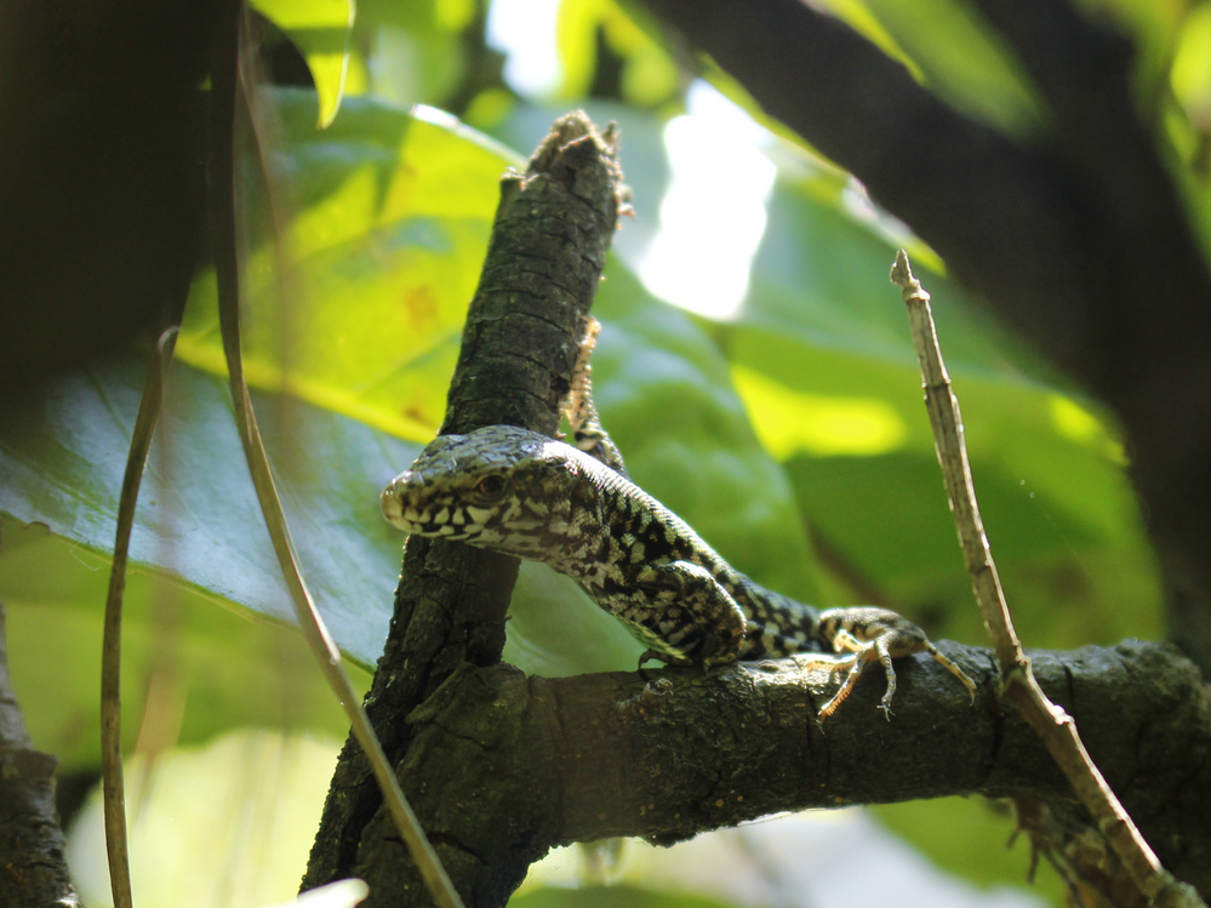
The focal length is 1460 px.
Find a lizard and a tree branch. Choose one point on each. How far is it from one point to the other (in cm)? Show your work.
Lizard: pixel (628, 553), depth ≈ 19.6 cm
Tree branch: pixel (1, 765), depth ≈ 18.2 cm
Difference across the image ≈ 8.3 cm
Depth difference = 19.6 - 18.2 = 1.4 cm
Distance = √(difference across the image² + depth difference²) = √(8.3² + 1.4²) = 8.4 cm
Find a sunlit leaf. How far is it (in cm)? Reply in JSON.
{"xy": [230, 521], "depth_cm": 18.4}
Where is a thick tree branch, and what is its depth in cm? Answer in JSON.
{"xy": [914, 753], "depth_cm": 17.4}
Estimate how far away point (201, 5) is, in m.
0.156
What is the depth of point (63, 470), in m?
0.174
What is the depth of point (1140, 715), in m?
0.191
